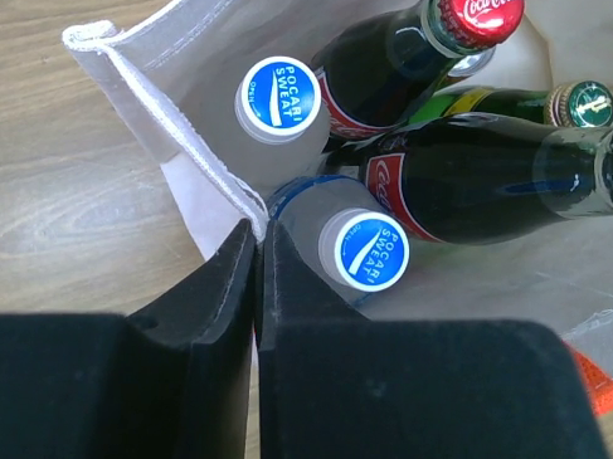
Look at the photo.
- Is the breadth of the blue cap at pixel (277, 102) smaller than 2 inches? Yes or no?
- Yes.
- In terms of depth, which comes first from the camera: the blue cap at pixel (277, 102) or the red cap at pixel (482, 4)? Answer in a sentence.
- Of the blue cap at pixel (277, 102) and the red cap at pixel (482, 4), the lower depth value goes to the red cap.
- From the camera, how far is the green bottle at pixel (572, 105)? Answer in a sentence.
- From the viewpoint of this photo, the green bottle at pixel (572, 105) is 9 inches away.
